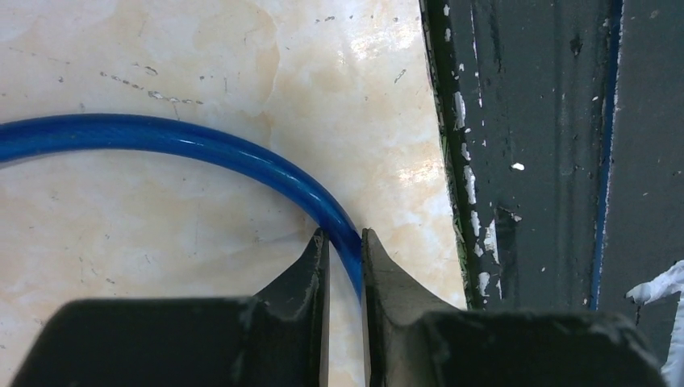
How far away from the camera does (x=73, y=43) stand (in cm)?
10.8

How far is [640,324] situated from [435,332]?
24.3 centimetres

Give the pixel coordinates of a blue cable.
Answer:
(202, 146)

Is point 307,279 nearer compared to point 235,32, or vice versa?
point 307,279

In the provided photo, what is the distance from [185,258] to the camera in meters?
0.147

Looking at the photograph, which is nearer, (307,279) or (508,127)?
(307,279)

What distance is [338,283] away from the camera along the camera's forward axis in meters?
0.165

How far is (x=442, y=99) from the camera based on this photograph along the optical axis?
13.3cm

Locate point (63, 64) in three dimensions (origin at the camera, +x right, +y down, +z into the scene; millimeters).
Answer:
(-91, -41, 110)

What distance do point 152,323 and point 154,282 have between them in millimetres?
137

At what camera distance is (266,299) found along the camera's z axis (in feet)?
0.259

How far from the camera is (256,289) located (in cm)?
16.0

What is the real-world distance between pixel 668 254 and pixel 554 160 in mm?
95

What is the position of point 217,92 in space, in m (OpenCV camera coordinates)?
(-0.045, -0.035, 0.120)

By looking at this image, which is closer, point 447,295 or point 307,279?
point 307,279

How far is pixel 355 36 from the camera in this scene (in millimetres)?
119

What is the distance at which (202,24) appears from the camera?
11.1 cm

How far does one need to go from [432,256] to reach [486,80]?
82mm
